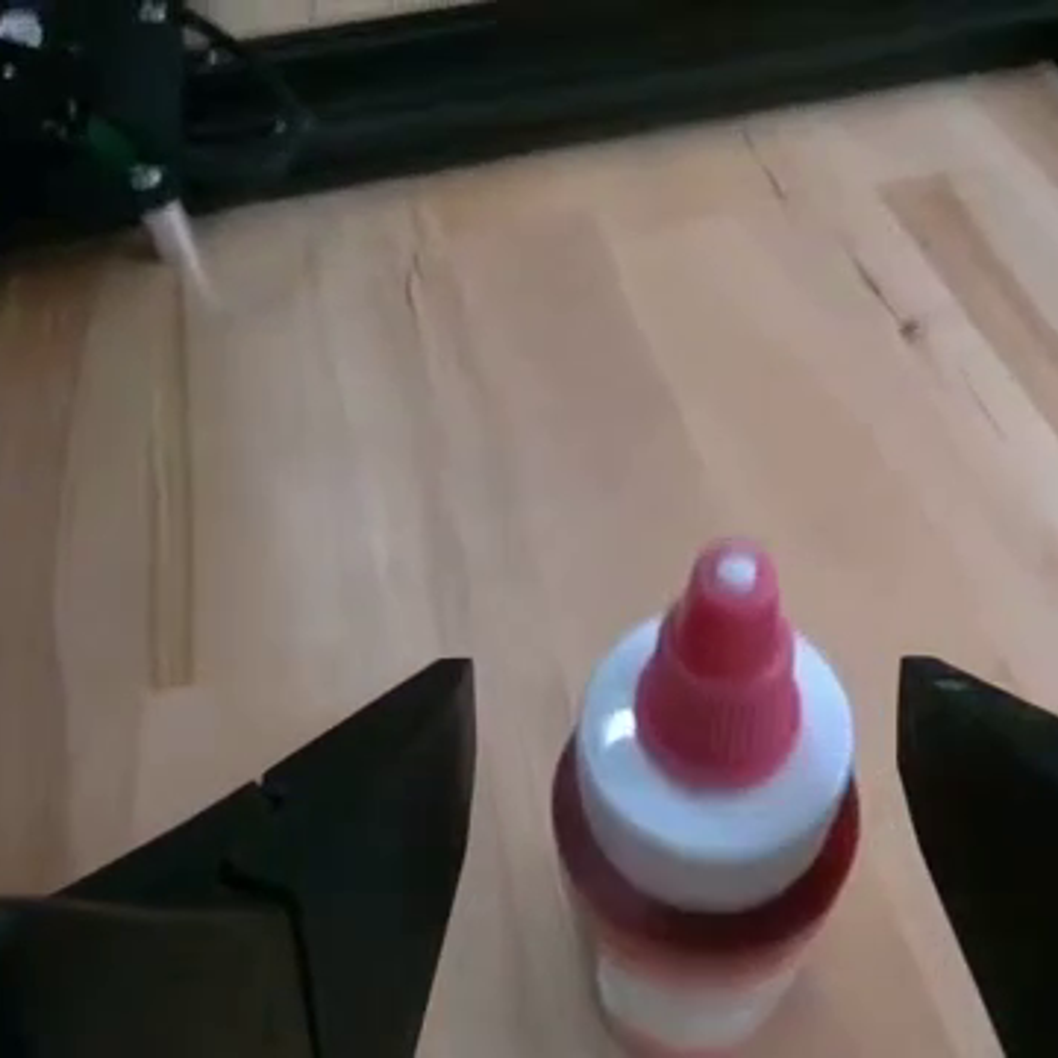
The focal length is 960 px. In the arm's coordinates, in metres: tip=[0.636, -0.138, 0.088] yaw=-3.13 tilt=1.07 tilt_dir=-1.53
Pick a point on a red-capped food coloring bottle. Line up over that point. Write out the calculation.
Red-capped food coloring bottle: pixel (715, 794)
Spot straight below the gripper: (694, 930)
Gap right in the image: about 0.000 m
Gap up in the image: about -0.019 m (measured parallel to the ground, though from here the point appears above the landing spot)
Image right, in the arm's axes = (cos(yaw), sin(yaw)) = (cos(-3.13), sin(-3.13)) = (-1.000, -0.012)
Image up, in the arm's axes = (-sin(yaw), cos(yaw)) = (0.012, -1.000)
Move = gap right * image right + gap up * image up = 0.000 * (-1.000, -0.012) + (-0.019) * (0.012, -1.000) = (0.000, 0.019) m
Goal = tip + move = (0.636, -0.138) + (0.000, 0.019) = (0.636, -0.119) m
Distance to move = sqrt(0.000^2 + 0.019^2) = 0.019 m
Lined up to begin with (within 0.02 m)? 0.019 < 0.02, so yes
